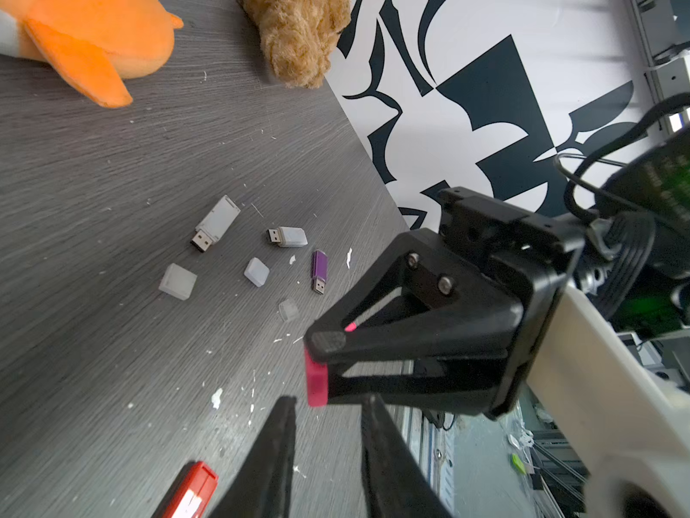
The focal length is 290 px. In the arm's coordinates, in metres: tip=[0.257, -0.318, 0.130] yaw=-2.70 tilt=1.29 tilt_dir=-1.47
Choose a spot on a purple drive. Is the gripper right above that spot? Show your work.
Purple drive: pixel (320, 257)
Where the gripper would land: (161, 443)
Offset right in the image ≈ 0.115 m
Offset up in the image ≈ 0.175 m
Image right, in the arm's axes = (cos(yaw), sin(yaw)) = (cos(-2.70), sin(-2.70)) = (-0.904, -0.427)
Image up, in the arm's axes = (-sin(yaw), cos(yaw)) = (0.427, -0.904)
Move = offset right × image right + offset up × image up = 0.115 × (-0.904, -0.427) + 0.175 × (0.427, -0.904) = (-0.029, -0.207) m
Goal = tip + move = (0.257, -0.318) + (-0.029, -0.207) = (0.228, -0.525) m
Distance to move = √((-0.029)² + (-0.207)²) = 0.209 m
Lined up (within 0.02 m)? 0.209 ≥ 0.02, so no
